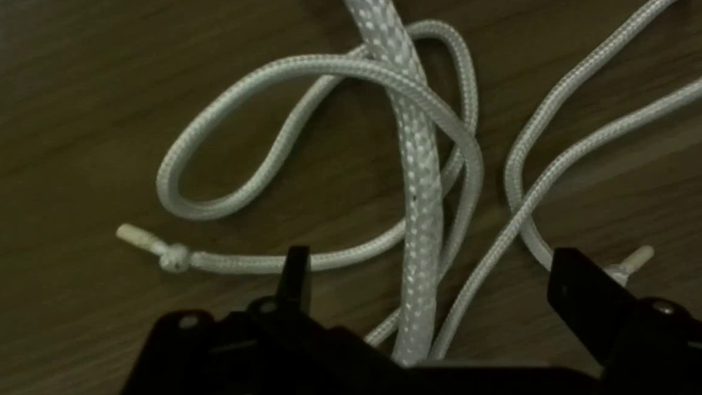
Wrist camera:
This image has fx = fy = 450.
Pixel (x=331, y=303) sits one hundred ninety-two millimetres from the camera.
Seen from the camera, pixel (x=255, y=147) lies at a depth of one hundred sixty-nine millimetres.
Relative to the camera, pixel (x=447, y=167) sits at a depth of one hundred seventy-eight millimetres.
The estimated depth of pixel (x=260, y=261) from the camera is one hundred seventy-six millimetres.
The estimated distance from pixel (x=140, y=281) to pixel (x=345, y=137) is ninety-nine millimetres.
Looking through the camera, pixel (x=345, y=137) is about one hundred seventy-three millimetres away.
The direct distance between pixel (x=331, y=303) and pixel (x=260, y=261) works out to thirty-eight millimetres.
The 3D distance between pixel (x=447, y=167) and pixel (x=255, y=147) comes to seventy-five millimetres.
